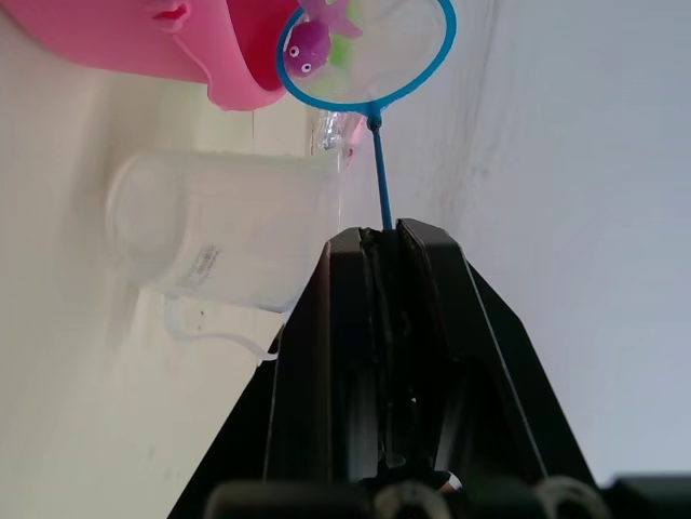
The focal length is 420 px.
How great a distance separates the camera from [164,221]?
20.5 centimetres

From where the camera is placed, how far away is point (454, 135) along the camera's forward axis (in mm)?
729

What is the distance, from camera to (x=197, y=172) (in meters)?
0.209

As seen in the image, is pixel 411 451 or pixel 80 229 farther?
pixel 80 229

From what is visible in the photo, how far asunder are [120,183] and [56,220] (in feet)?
0.120

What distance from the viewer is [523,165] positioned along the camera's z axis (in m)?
0.702

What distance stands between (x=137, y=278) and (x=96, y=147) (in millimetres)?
67

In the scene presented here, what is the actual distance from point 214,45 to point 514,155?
67.0 centimetres

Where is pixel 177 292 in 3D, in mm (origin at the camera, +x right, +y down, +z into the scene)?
(-90, 19, 226)

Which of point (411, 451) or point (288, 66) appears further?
point (288, 66)

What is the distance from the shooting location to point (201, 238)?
0.205m

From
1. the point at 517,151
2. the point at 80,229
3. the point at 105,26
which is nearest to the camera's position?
the point at 105,26

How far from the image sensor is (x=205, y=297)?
0.739 feet

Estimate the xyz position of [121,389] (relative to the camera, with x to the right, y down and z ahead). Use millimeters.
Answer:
(-126, 75, 235)

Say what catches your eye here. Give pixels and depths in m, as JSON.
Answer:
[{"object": "pink fish", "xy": [314, 41], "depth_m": 0.164}]

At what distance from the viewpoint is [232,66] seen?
14.6 cm

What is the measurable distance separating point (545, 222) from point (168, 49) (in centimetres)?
67.6

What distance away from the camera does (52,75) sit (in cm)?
15.8
